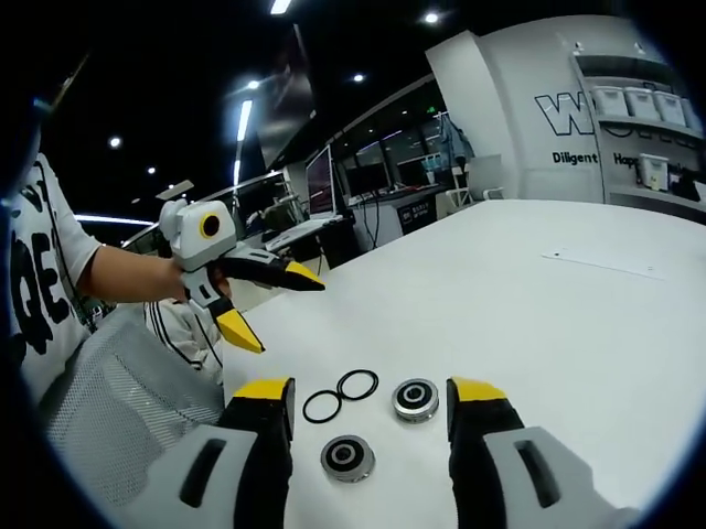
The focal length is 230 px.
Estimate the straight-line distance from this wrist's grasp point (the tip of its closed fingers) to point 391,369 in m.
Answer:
0.132

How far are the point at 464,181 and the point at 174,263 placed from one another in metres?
2.581

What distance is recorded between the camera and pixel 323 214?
80.7cm

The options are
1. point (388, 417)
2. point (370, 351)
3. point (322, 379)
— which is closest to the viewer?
point (388, 417)

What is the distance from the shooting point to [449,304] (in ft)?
1.076

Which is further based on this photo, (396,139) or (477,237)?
(396,139)

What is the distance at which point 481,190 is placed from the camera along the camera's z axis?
2022 millimetres

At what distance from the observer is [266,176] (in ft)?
15.348

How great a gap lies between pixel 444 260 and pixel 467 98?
7.970ft

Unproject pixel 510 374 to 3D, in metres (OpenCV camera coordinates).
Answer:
(0.143, 0.099, 0.179)

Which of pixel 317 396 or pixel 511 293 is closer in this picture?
pixel 317 396

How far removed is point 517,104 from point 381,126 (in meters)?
2.708

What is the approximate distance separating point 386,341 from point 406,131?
403.8 centimetres

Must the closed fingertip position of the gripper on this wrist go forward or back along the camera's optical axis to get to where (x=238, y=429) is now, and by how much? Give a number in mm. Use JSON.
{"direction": "back", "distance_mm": 66}

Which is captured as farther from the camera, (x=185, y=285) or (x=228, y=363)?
(x=228, y=363)

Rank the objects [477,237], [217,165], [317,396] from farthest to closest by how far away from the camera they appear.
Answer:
[217,165] > [477,237] > [317,396]

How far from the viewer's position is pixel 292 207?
3942 mm

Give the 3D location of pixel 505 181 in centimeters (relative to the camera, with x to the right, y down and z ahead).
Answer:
(140.1, -89.5, 186.9)

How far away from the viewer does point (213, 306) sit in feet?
0.601

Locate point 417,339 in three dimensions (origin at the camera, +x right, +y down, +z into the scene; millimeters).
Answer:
(68, 85, 279)

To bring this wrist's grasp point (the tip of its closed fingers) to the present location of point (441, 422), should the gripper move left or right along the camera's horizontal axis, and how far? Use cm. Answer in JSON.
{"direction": "right", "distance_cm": 6.3}

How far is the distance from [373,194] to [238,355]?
254.8 centimetres

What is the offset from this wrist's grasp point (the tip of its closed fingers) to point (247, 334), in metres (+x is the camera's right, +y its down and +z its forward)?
(-0.099, -0.010, 0.046)

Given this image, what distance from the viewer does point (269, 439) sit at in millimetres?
62

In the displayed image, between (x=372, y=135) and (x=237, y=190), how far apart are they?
3203 millimetres

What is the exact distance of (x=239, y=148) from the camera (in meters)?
3.236

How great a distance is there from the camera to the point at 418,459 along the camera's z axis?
13.6 cm
